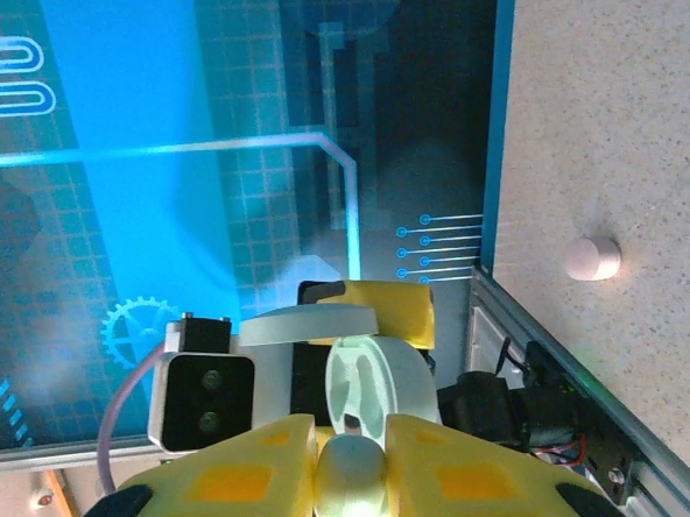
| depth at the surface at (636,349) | 0.40 m |
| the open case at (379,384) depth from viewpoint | 0.13 m |
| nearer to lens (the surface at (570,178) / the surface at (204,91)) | the surface at (570,178) |
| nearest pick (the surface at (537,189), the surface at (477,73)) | the surface at (537,189) |
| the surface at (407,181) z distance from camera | 0.72 m |
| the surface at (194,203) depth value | 0.70 m |
